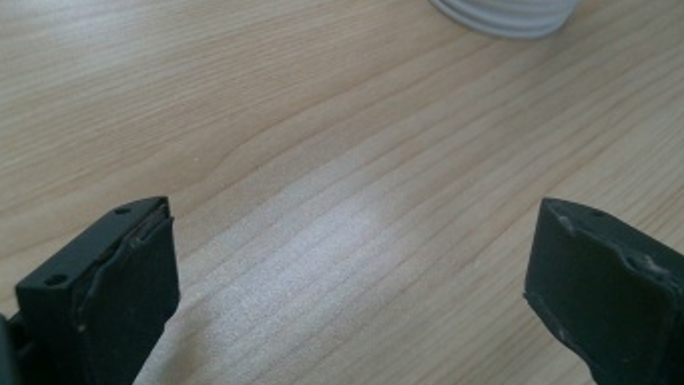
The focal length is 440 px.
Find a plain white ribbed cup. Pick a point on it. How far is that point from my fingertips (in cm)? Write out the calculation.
Where the fingertips would meet: at (363, 234), depth ≈ 11.2 cm
Plain white ribbed cup: at (510, 11), depth ≈ 17.8 cm
Ahead = object depth - fingertip depth = 17.8 - 11.2 = 6.6 cm
Right of the fingertips ≈ 6.7 cm
Down from the fingertips ≈ -9.1 cm
Distance = √(ahead² + right² + down²) = √(6.6² + 6.7² + (-9.1)²) = 13.1 cm
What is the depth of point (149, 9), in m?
0.172
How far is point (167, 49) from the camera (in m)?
0.162
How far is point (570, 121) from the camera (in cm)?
16.8
